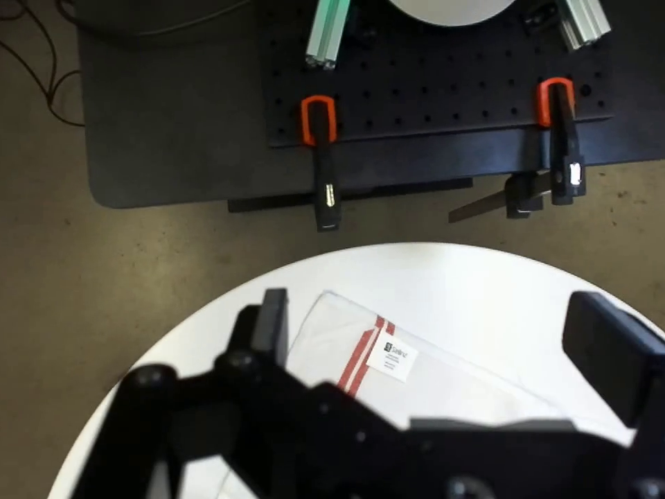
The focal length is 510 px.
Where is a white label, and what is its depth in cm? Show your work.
Position in the image: (391, 359)
Edges: (373, 347), (412, 365)
Size in pixels = √((412 − 373)² + (365 − 347)²) = 43 px
Actual size ≈ 5.2 cm
Depth = focal length × actual size / size in pixels = 510 × 5.2 / 43 = 61.7 cm
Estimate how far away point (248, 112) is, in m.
0.459
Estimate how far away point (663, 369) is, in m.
0.121
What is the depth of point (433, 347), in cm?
60.5
